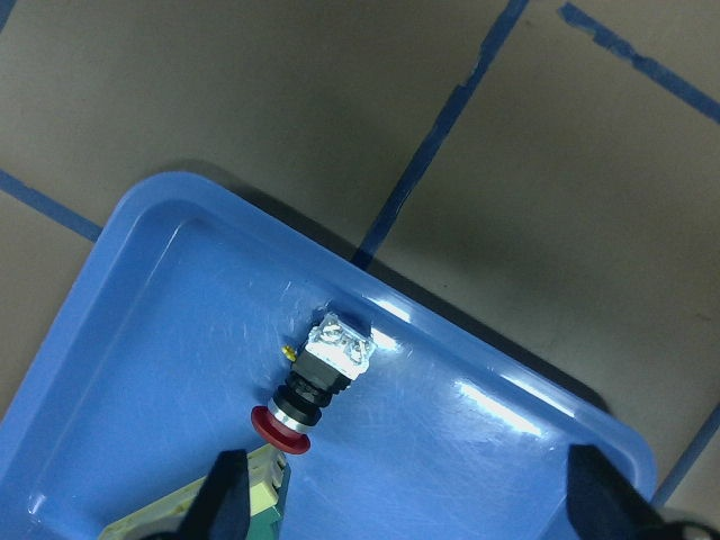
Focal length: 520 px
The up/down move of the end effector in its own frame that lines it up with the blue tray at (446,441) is 6 cm down.
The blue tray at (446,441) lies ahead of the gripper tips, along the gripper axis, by 15 cm.
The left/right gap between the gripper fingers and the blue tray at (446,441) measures 4 cm to the right.
